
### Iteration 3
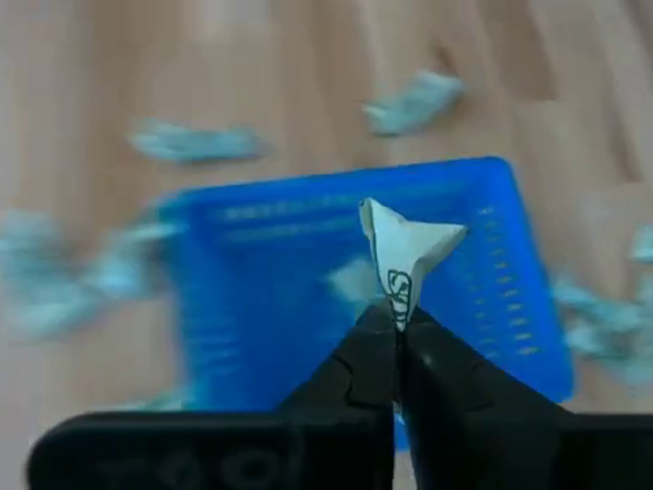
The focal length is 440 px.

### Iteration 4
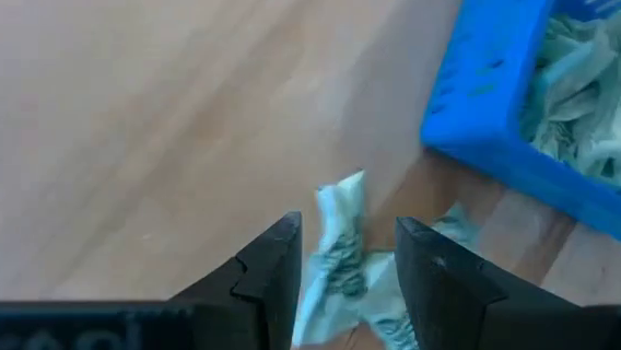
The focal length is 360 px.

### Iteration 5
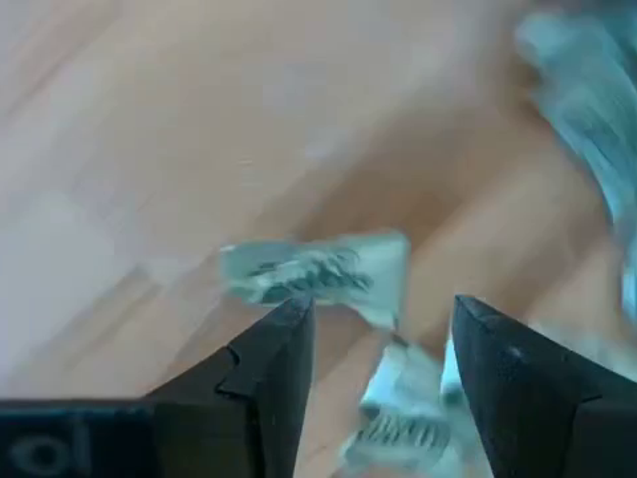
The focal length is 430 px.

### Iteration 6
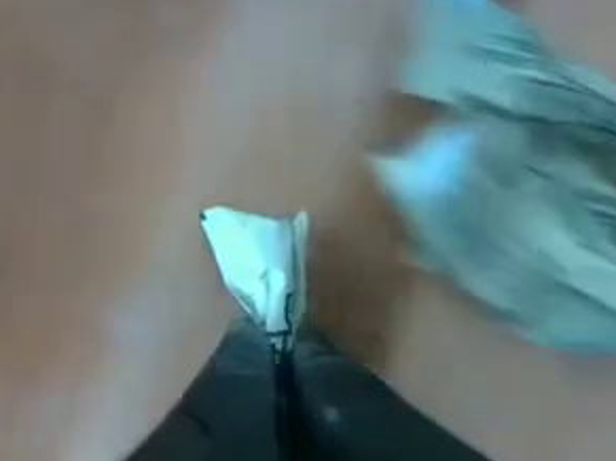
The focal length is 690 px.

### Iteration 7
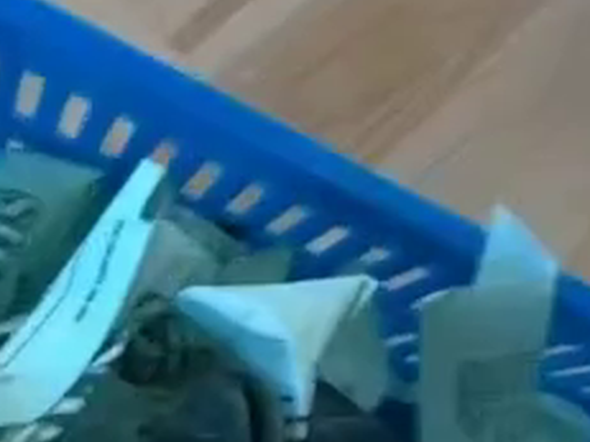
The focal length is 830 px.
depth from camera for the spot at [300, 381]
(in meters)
Approximately 0.098 meters.
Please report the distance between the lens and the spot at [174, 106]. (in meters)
It's roughly 0.104 meters from the lens.
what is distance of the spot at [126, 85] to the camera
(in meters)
I'd say 0.104 meters.
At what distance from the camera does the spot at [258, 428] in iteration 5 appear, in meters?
Looks like 0.062 meters.
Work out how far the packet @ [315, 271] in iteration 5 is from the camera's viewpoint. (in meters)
About 0.127 meters.
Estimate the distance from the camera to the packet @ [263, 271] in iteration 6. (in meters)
0.091 meters.
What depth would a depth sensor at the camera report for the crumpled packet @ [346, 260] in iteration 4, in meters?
Close to 0.116 meters.
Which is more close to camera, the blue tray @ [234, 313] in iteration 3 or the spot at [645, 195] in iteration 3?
Should be the blue tray @ [234, 313] in iteration 3.
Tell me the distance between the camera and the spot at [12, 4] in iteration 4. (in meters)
Around 0.093 meters.
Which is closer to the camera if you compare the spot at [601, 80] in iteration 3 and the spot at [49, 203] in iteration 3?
The spot at [49, 203] in iteration 3 is nearer.
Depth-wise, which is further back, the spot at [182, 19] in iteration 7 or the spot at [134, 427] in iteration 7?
The spot at [182, 19] in iteration 7 is deeper.
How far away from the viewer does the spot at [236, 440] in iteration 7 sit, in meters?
It's about 0.086 meters away.
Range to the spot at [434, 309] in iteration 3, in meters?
That's 0.225 meters.
